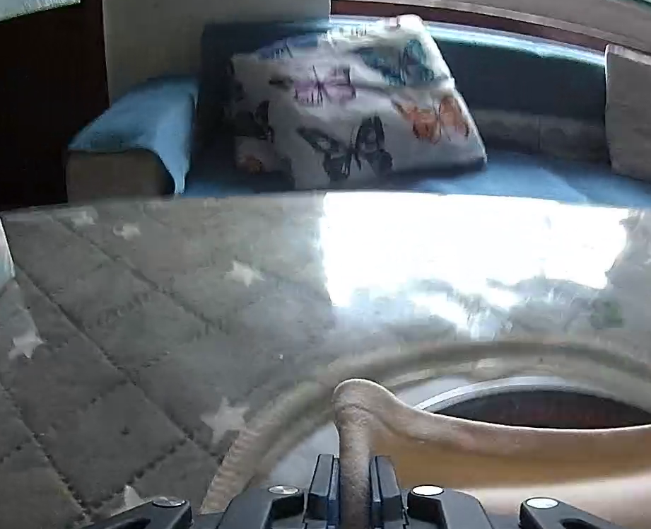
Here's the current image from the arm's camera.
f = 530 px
Which one's further back, point (41, 386) or point (621, 104)?
Point (621, 104)
Which one's further back, point (613, 158) or point (88, 470)?
Point (613, 158)
Which one's further back, point (541, 23) or point (292, 208)?
Point (541, 23)
I need to know if point (521, 480) is closer than 8 cm to the camera. Return a boolean.
False
